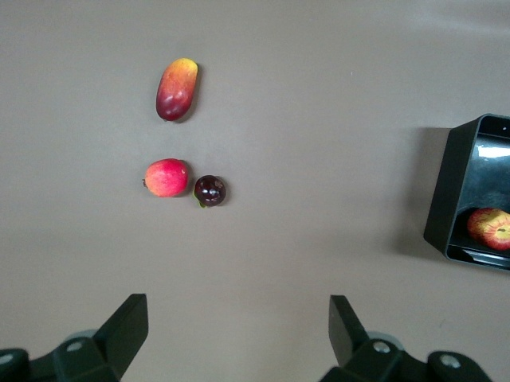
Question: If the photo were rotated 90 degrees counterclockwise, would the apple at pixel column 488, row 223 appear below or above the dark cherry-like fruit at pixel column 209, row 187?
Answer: Above

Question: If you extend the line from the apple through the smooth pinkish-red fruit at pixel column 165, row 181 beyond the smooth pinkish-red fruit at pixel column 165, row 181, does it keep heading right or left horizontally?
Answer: Left

